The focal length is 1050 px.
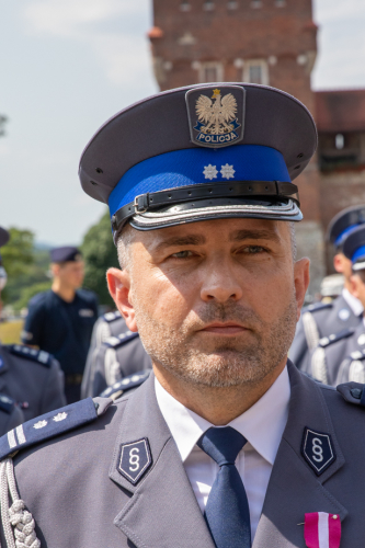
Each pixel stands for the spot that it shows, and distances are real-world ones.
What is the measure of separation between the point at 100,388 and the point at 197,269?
5.01 m

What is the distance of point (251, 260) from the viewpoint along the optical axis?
6.64 feet

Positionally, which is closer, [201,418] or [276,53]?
[201,418]

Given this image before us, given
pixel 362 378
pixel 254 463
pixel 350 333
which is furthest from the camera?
pixel 350 333

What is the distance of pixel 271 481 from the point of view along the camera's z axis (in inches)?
77.7

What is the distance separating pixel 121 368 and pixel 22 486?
15.3 feet

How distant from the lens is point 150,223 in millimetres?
2009

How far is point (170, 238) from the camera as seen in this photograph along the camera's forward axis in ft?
6.65

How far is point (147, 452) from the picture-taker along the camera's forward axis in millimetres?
2060

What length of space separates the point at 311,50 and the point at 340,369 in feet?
131

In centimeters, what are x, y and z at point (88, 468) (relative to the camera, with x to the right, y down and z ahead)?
(-19, 39, 209)

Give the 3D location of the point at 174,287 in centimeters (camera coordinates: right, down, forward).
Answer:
(-1, 3, 200)

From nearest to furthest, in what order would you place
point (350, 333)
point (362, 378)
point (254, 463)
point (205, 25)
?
point (254, 463)
point (362, 378)
point (350, 333)
point (205, 25)

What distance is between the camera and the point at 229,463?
199 centimetres

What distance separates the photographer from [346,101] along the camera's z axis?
165 ft

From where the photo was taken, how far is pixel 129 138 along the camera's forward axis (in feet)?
7.01

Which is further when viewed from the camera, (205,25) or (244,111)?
(205,25)

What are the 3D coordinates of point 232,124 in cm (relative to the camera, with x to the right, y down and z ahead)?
(10, -29, 209)

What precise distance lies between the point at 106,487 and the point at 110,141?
691mm

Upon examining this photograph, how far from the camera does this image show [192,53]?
44695 mm

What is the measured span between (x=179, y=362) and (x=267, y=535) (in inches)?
14.4

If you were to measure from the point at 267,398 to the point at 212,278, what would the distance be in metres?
0.29

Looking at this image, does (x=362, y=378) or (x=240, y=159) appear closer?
(x=240, y=159)
